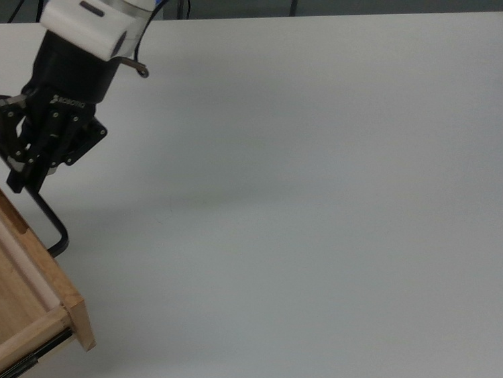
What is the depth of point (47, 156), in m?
0.63
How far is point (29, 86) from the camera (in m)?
0.58
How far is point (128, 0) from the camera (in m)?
0.52
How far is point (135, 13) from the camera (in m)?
0.53
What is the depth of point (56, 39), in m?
0.55
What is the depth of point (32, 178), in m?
0.65
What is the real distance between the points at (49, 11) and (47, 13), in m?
0.003
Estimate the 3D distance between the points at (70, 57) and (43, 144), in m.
0.10
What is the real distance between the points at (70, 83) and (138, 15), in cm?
8.7
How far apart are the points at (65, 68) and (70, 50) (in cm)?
1.7
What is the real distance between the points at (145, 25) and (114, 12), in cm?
5.1
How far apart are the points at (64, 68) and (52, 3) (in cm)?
7.6
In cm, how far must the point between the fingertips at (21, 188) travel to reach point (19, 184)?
2.1
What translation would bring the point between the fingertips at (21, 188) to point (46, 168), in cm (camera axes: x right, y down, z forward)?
3.0, -2.0, -1.2
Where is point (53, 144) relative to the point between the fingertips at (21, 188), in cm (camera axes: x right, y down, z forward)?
4.0, -4.4, -2.4
